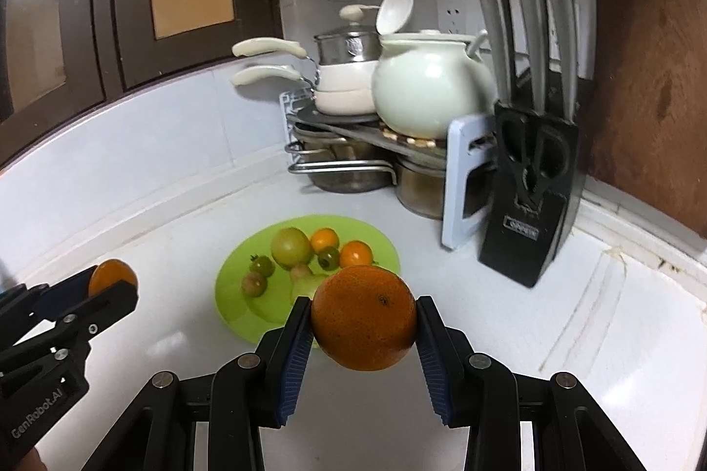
Q1. I need the width of the larger orange located at (363, 311). Use centimeters. Roughly is fine. Answer in JSON.
A1. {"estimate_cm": 4}

Q2. please estimate depth for the green plate
Use centimeters. Roughly is fine. Answer in JSON.
A2. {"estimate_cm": 29}

Q3. Estimate the distance from the camera to the larger orange located at (363, 311). Use centimeters. Roughly is fine. Answer in JSON.
A3. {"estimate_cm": 10}

